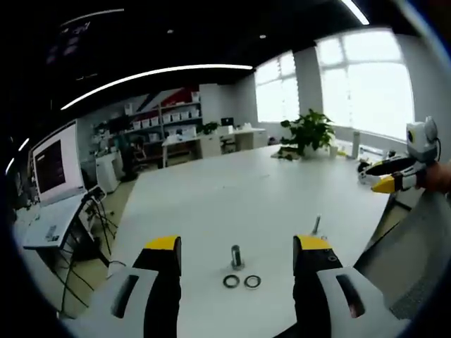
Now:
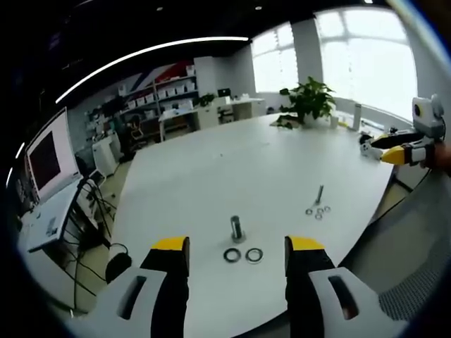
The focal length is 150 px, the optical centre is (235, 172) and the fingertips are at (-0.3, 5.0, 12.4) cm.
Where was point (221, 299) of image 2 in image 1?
[219, 321]
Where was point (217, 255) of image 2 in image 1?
[216, 282]
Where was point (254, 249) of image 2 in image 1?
[253, 276]
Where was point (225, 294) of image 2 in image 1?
[224, 317]
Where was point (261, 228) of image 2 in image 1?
[259, 256]
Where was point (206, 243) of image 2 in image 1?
[207, 270]
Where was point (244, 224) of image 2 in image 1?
[243, 252]
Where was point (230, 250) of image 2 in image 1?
[230, 277]
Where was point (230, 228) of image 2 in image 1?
[231, 256]
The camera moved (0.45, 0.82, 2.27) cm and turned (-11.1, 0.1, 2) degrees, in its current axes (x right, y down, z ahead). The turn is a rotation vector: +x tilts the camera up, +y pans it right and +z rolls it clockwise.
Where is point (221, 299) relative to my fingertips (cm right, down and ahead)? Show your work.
Same point in image 1: (219, 321)
Lens distortion: too large to triangulate
Estimated depth ≈ 18.9 cm
Right of the camera ≈ -2.4 cm
Down from the camera ≈ 22.3 cm
From the fingertips = (right, down, depth) - fingertips = (-2.4, 22.3, 18.9) - (-0.3, 5.0, 12.4) = (-2.1, 17.3, 6.5) cm
Between the fingers? no
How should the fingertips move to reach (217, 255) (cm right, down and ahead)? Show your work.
Same point in image 1: (216, 282)
Lens distortion: too large to triangulate
Estimated depth ≈ 27.2 cm
Right of the camera ≈ -3.7 cm
Down from the camera ≈ 17.3 cm
From the fingertips = (right, down, depth) - fingertips = (-3.7, 17.3, 27.2) - (-0.3, 5.0, 12.4) = (-3.4, 12.3, 14.8) cm
Between the fingers? no
